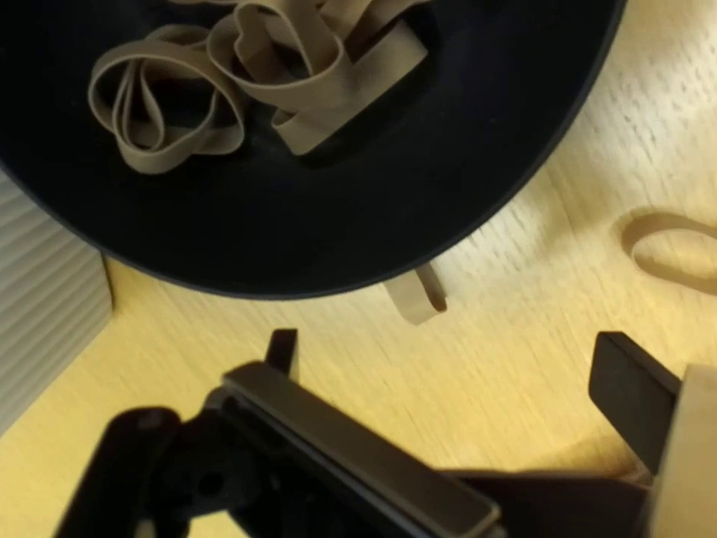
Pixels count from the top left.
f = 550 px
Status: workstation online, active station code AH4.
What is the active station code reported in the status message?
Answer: AH4
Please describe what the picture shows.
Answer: The picture shows a black bowl containing several tan elastic bands on a light wooden surface, with further bands lying outside the bowl and a dark gripper in the foreground.
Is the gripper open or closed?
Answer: The gripper is open.
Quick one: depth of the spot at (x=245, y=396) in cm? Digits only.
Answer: 11.0
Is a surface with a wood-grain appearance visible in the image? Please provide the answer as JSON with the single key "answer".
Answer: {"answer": "yes"}
